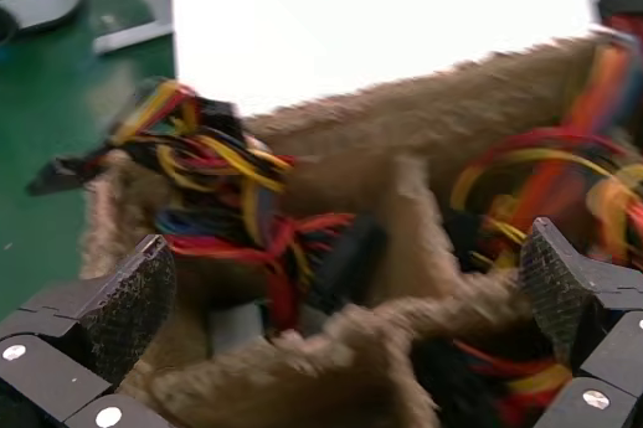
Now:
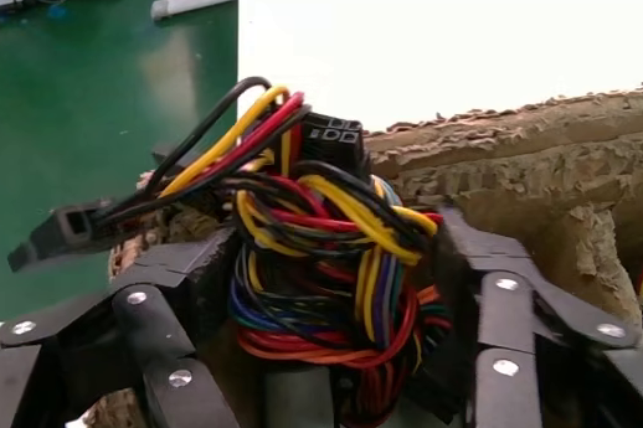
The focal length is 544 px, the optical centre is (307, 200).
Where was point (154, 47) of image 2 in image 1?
[98, 82]
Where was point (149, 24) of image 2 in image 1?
[92, 60]
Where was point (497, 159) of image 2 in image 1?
[346, 127]
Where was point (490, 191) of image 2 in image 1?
[345, 150]
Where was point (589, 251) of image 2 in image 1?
[406, 181]
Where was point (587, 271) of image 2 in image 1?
[403, 193]
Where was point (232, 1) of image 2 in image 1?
[171, 34]
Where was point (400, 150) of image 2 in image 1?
[283, 126]
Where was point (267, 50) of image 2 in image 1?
[203, 75]
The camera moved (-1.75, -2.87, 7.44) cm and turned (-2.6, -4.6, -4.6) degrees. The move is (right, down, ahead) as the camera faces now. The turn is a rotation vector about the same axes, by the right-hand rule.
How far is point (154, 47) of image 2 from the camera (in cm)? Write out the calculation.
In image 1: (98, 82)
Lens distortion: small
Without the rotation = (98, 82) rotated by (2.6, 4.6, 4.6) degrees = (155, 45)
Disparity in y = 45 - 47 = -2 px, too small to triangulate
Depth ~ 163.2 cm
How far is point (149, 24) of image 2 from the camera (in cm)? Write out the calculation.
In image 1: (92, 60)
Lens distortion: small
Without the rotation = (92, 60) rotated by (2.6, 4.6, 4.6) degrees = (151, 23)
Disparity in x = 151 - 149 = 2 px, too small to triangulate
Depth ~ 169.7 cm
